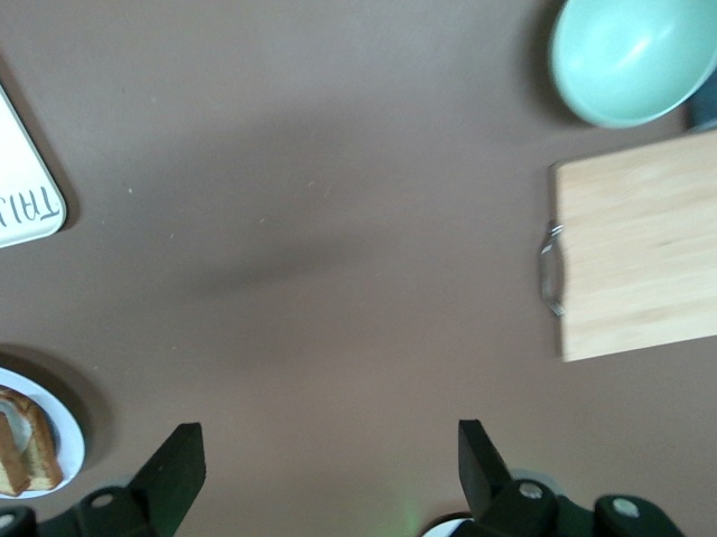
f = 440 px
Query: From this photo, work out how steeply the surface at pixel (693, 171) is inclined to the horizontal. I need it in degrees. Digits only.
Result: 2
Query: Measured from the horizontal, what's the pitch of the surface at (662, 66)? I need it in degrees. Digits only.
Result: 44
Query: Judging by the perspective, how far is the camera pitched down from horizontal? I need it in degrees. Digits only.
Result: 67
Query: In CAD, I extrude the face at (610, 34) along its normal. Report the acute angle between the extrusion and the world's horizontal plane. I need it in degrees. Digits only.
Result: 84
